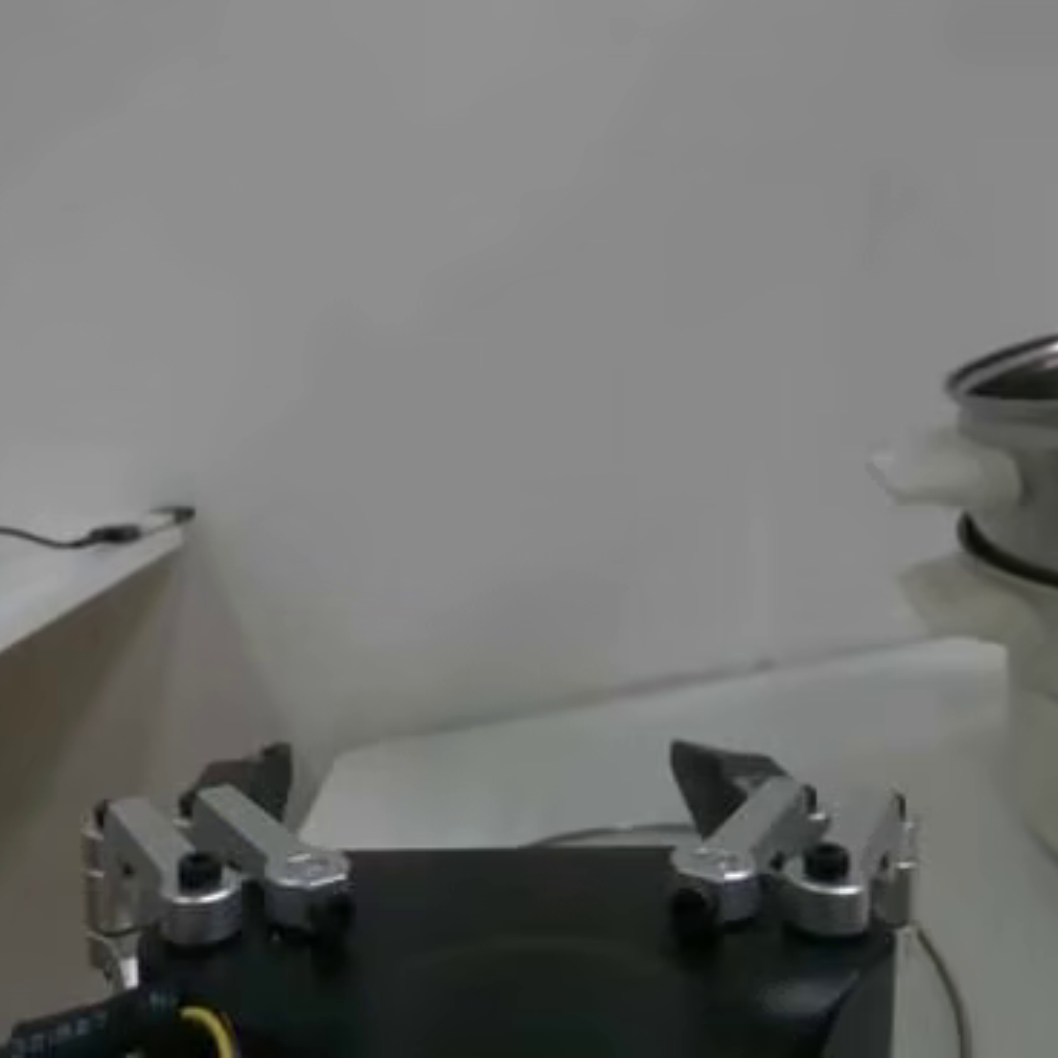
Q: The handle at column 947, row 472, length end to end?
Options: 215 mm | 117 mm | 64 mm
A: 64 mm
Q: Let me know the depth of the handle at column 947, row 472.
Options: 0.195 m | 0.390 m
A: 0.390 m
